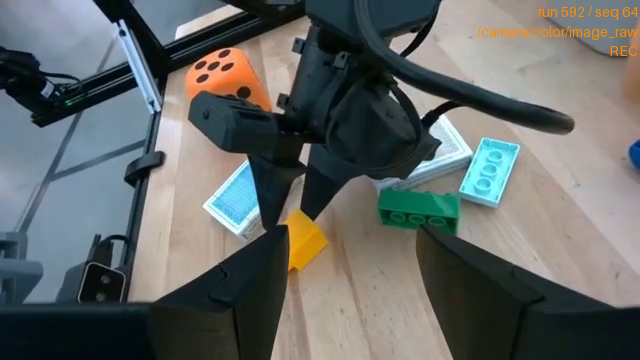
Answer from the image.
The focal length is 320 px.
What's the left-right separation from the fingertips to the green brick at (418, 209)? right 6.7 centimeters
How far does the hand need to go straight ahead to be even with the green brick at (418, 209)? 13.7 centimeters
